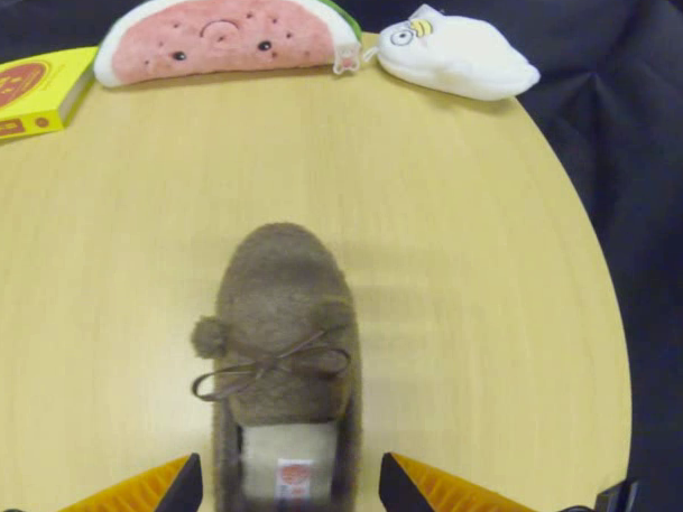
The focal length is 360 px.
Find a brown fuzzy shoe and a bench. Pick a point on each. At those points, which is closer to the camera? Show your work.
Brown fuzzy shoe: at (285, 398), depth ≈ 15.8 cm
Bench: at (471, 286), depth ≈ 27.3 cm
Comparison: 15.8 < 27.3
Closer: brown fuzzy shoe
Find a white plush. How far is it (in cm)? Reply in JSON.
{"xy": [459, 57], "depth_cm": 27.8}
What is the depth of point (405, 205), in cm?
29.6
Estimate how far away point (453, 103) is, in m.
0.363
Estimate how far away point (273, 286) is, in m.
0.193
